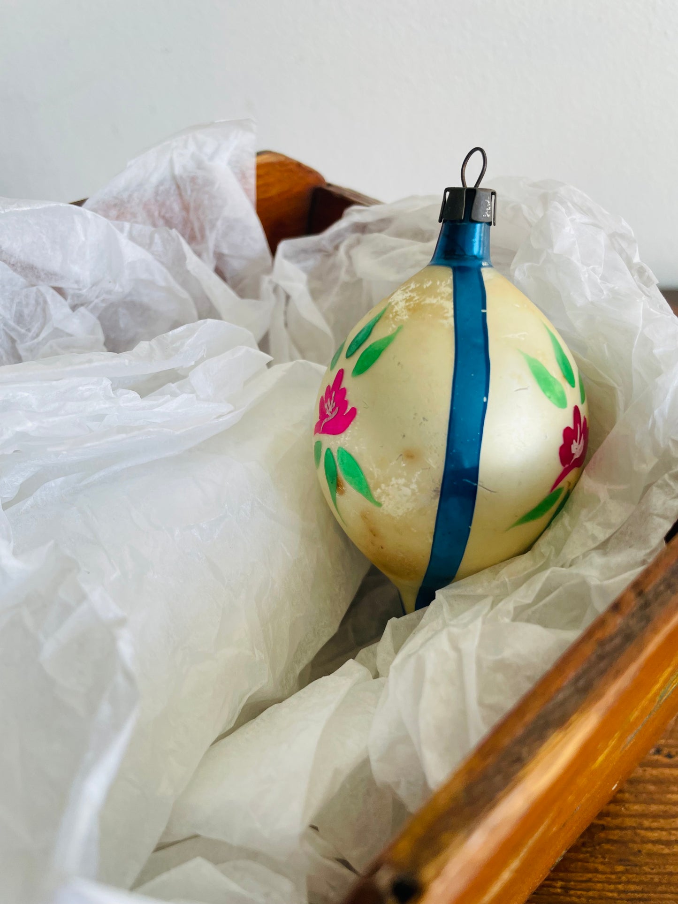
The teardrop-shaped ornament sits 17.7 cm from the camera.
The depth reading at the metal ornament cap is 19.0 cm.
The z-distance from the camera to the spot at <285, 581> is 20.7 cm.
